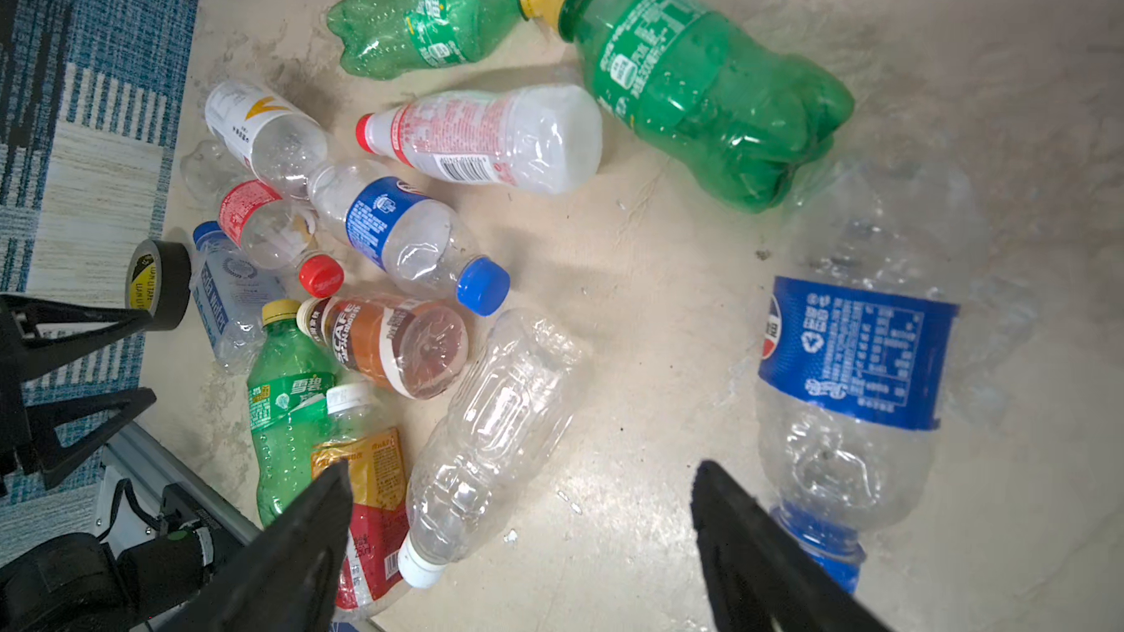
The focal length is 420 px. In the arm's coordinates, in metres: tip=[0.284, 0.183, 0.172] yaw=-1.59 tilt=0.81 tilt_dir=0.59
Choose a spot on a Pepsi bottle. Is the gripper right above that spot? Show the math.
Pepsi bottle: at (857, 364)
Where the gripper would land: (666, 397)
Gap right in the picture ≈ 0.077 m
Gap up in the picture ≈ 0.022 m
Picture right, in the arm's axes = (cos(yaw), sin(yaw)) = (cos(-1.59), sin(-1.59)) = (-0.019, -1.000)
Picture up, in the arm's axes = (-sin(yaw), cos(yaw)) = (1.000, -0.019)
Move = gap right × picture right + gap up × picture up = 0.077 × (-0.019, -1.000) + 0.022 × (1.000, -0.019) = (0.021, -0.077) m
Target = tip + move = (0.284, 0.183) + (0.021, -0.077) = (0.305, 0.106) m
Distance to move = √(0.021² + (-0.077)²) = 0.080 m
Lined up (within 0.02 m)? 0.080 ≥ 0.02, so no
